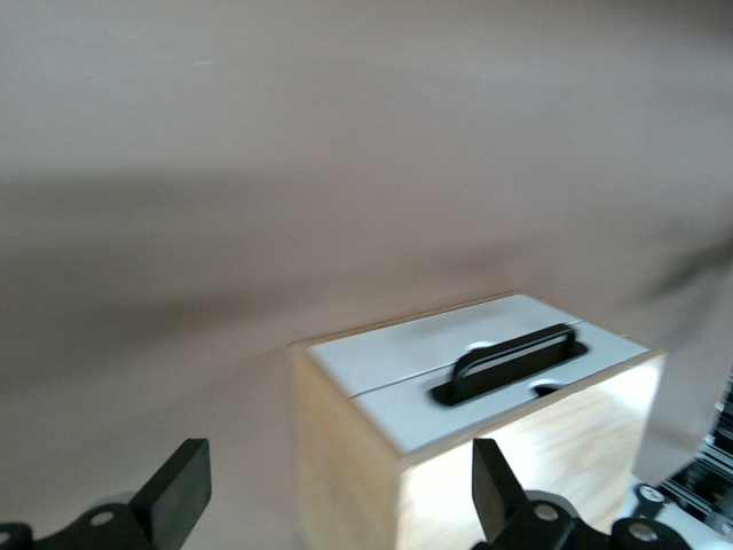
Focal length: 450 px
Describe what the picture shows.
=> A light wooden box with a white top and a black handle stands in front of a plain, shadowed beige-grey surface, with two black gripper fingers in the foreground and part of some dark equipment at the right edge.
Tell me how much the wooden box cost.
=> I can't tell what the box cost from this photo.
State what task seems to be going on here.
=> The gripper seems to be approaching a wooden box with a white top, perhaps to open it or take hold of its handle.
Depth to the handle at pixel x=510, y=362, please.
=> roughly 407 mm
